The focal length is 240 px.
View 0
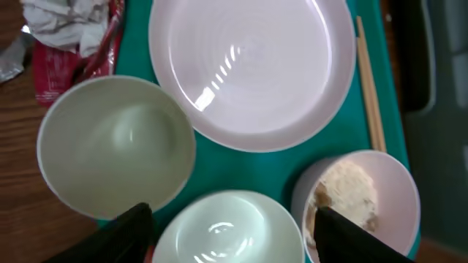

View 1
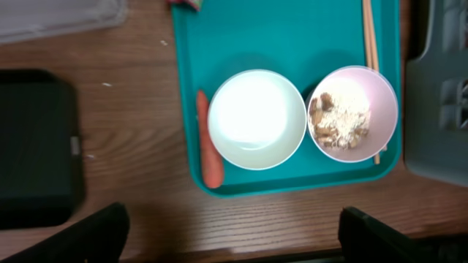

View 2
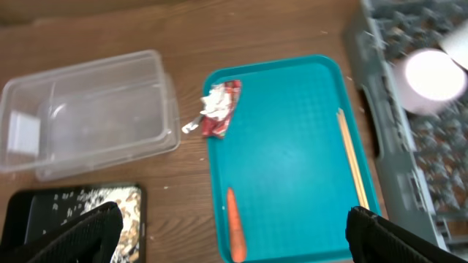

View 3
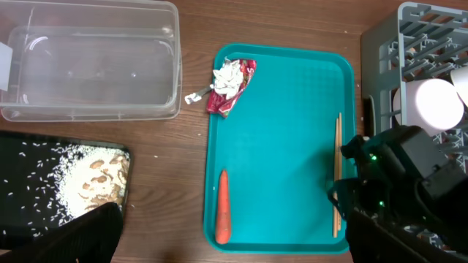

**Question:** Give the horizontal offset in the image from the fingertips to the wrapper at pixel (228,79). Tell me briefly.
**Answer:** Roughly 13 mm left.

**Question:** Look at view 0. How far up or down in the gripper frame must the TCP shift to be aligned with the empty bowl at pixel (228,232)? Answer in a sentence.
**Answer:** Nudge it 109 mm down.

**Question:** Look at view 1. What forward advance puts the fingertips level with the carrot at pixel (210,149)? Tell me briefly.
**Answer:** 195 mm.

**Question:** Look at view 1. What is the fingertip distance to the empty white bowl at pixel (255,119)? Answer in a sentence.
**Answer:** It measures 238 mm.

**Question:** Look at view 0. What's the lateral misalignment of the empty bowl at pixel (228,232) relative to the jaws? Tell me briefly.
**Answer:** 5 mm left or so.

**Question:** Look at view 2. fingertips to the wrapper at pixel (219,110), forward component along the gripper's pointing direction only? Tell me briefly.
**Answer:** About 392 mm along the axis.

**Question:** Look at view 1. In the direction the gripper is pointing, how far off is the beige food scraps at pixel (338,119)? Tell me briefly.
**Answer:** Roughly 218 mm.

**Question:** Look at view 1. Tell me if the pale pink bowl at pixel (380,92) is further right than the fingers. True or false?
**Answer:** true

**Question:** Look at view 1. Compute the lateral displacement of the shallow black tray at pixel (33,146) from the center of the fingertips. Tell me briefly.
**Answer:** 266 mm left or so.

